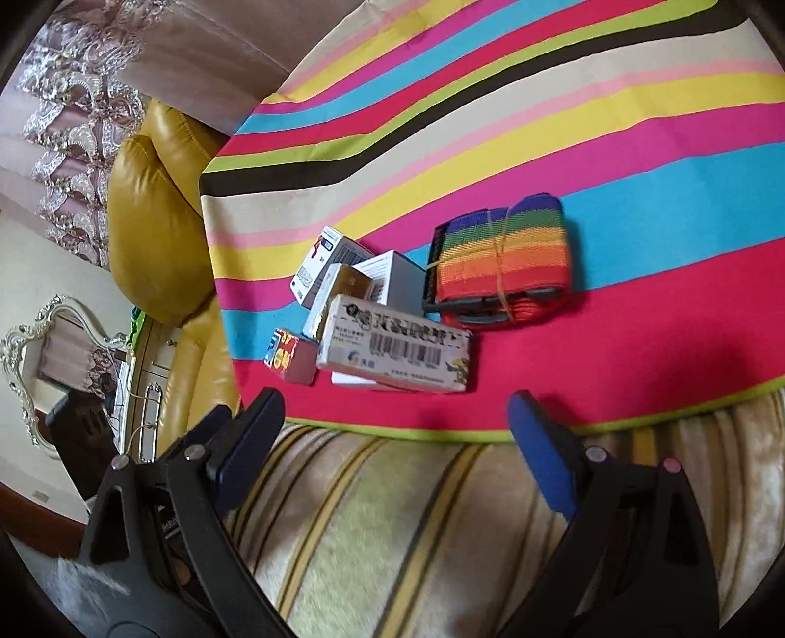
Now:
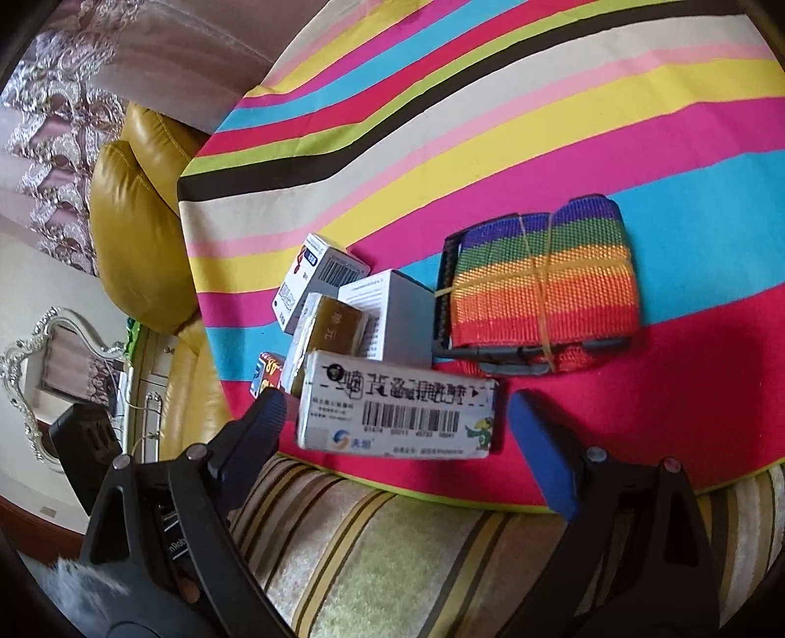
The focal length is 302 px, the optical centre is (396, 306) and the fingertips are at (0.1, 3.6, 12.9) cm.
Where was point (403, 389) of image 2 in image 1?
[400, 327]
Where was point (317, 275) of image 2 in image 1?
[332, 258]
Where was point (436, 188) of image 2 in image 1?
[431, 192]
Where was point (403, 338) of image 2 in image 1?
[400, 299]
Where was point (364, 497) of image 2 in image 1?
[352, 452]
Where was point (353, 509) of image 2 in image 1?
[340, 468]
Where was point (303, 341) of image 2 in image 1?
[326, 297]
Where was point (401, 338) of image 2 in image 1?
[399, 299]
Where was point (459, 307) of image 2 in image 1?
[442, 273]
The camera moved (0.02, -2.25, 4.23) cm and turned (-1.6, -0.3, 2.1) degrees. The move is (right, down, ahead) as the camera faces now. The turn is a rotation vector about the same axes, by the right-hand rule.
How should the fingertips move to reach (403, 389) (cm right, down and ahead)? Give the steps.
Match in image 1: (400, 327)
Lens distortion: small
Corrected for the turn = (400, 327) rotated by (1.6, 0.3, -2.1) degrees = (402, 318)
Shift in y = 318 − 389 = -71 px
Pixels from centre = 318 − 306 = 12 px
Depth = (focal length × move down − pixels from centre × move ahead) ÷ shift = (302 × (-2.25) − 12 × 4.23) ÷ (-71) = (-679.5 − 50.76) ÷ (-71) = -730.26 ÷ (-71) = 10.3 cm
Right of the camera = (x − centre x) × depth ÷ focal length = (403 − 396) × 10.3 ÷ 302 = 0.2 cm
Down from the camera = (y − centre y) × depth ÷ focal length = (389 − 306) × 10.3 ÷ 302 = 2.8 cm
Offset = (right, down, depth) − fingertips = (0.2, 2.8, 10.3) − (0.1, 3.6, 12.9) = (0.1, -0.8, -2.6) cm
Between the fingers? maybe
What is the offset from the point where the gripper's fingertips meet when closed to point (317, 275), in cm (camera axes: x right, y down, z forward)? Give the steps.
Match in image 1: (332, 258)
Lens distortion: small
Corrected for the turn = (332, 258) rotated by (1.6, 0.3, -2.1) degrees = (331, 252)
Shift in y = 252 − 275 = -23 px
Pixels from centre = 252 − 306 = -54 px
Depth = (focal length × move down − pixels from centre × move ahead) ÷ shift = (302 × (-2.25) − (-54) × 4.23) ÷ (-23) = (-679.5 − (-228.42)) ÷ (-23) = -451.08 ÷ (-23) = 19.6 cm
Right of the camera ≈ -5.3 cm
Down from the camera ≈ -2.1 cm
Offset = (right, down, depth) − fingertips = (-5.3, -2.1, 19.6) − (0.1, 3.6, 12.9) = (-5.4, -5.7, 6.7) cm
Between the fingers? no
